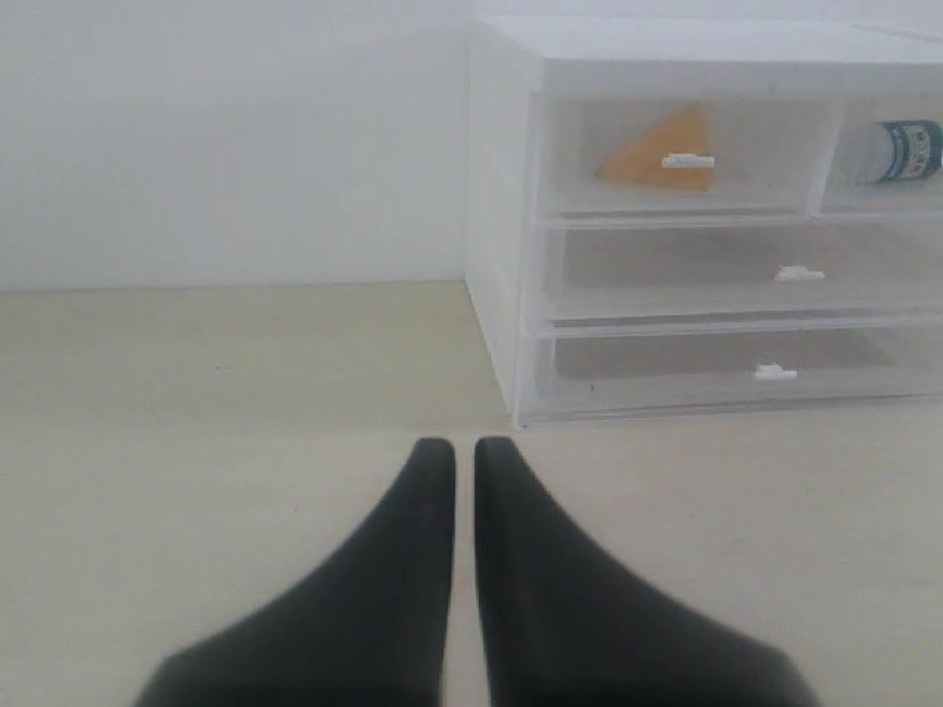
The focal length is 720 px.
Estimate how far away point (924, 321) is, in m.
0.485
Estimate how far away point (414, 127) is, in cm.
62.1
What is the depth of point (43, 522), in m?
0.360
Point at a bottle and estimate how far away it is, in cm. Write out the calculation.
Position in the image: (895, 150)
Endpoints: (889, 121), (889, 183)
Apparent size = 183 - 121 = 62 px
Physical size ≈ 3.7 cm
Depth = focal length × physical size / apparent size = 720 × 3.7 / 62 = 43.0 cm
